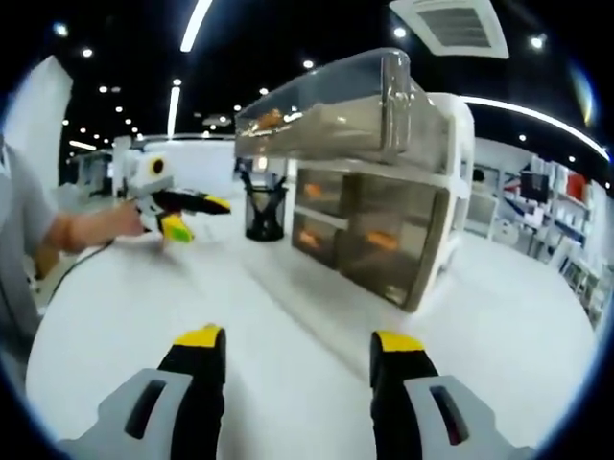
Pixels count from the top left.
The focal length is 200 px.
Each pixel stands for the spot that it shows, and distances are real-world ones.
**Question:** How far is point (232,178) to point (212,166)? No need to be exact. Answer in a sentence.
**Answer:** The distance of point (232,178) from point (212,166) is about 11 cm.

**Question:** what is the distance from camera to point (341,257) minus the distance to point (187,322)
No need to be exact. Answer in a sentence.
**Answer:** Compared with point (187,322), point (341,257) is farther from the lens by 10 cm.

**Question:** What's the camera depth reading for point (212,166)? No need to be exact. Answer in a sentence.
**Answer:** The depth of point (212,166) is 73 cm.

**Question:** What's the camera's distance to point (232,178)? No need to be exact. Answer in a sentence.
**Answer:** Looking through the camera, point (232,178) is about 81 cm away.

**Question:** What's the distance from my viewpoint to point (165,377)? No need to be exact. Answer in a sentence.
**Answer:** The camera is separated from point (165,377) by 5 cm.

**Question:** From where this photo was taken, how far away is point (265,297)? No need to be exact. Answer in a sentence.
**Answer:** The image puts point (265,297) at a depth of 21 cm.

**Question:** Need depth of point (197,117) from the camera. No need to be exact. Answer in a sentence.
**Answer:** The distance from the camera to point (197,117) is 421 cm.

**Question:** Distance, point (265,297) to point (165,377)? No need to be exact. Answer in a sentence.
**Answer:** Point (165,377) lies at a distance from point (265,297) of about 16 cm.

